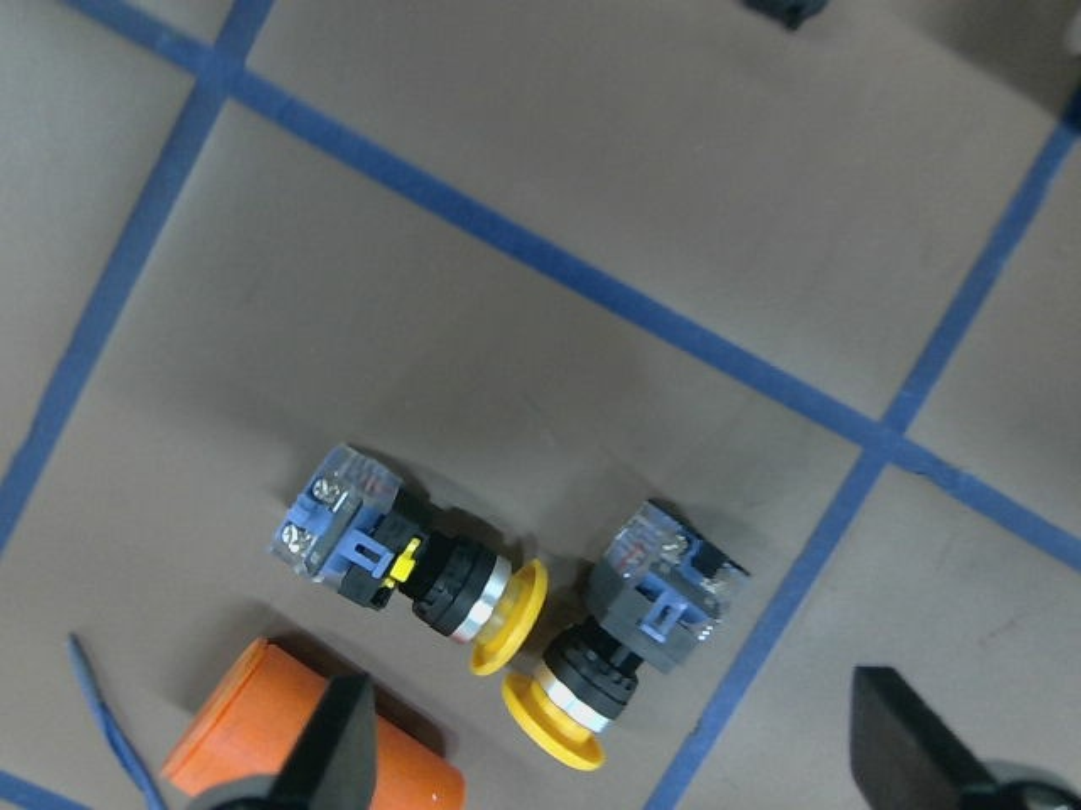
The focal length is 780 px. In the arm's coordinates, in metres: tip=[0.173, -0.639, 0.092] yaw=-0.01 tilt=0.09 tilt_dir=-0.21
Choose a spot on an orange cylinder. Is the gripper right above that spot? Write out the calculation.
Orange cylinder: pixel (242, 734)
Spot straight below the gripper: (559, 541)
Gap right in the picture ≈ -0.094 m
Gap up in the picture ≈ -0.038 m
Picture right, in the arm's axes = (cos(yaw), sin(yaw)) = (cos(-0.01), sin(-0.01)) = (1.000, -0.010)
Picture up, in the arm's axes = (-sin(yaw), cos(yaw)) = (0.010, 1.000)
Move = gap right × picture right + gap up × picture up = -0.094 × (1.000, -0.010) + (-0.038) × (0.010, 1.000) = (-0.094, -0.037) m
Goal = tip + move = (0.173, -0.639) + (-0.094, -0.037) = (0.079, -0.676) m
Distance to move = √((-0.094)² + (-0.037)²) = 0.101 m
Lined up (within 0.02 m)? 0.101 ≥ 0.02, so no
